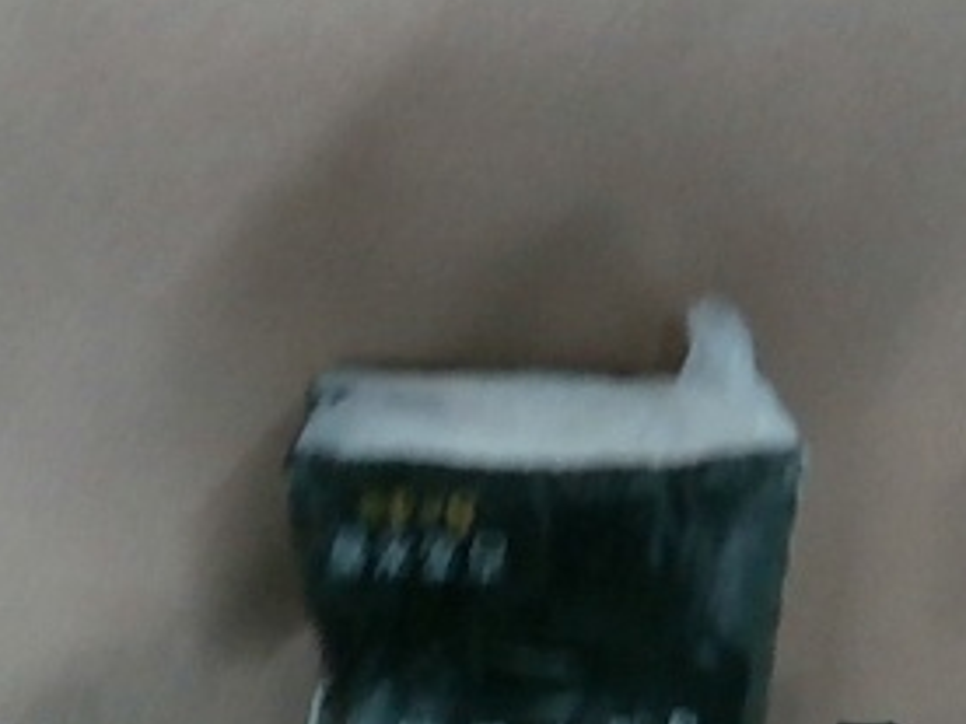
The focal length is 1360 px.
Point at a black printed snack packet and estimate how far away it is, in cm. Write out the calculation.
Pixel: (540, 557)
Edge pixels: (327, 675), (768, 675)
Size in the image = 768 - 327 = 441 px
Actual size: about 4.8 cm
Depth = focal length * actual size / size in the image = 1360 * 4.8 / 441 = 14.8 cm
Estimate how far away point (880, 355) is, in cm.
16.1
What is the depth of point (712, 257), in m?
0.158
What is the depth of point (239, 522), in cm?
16.4
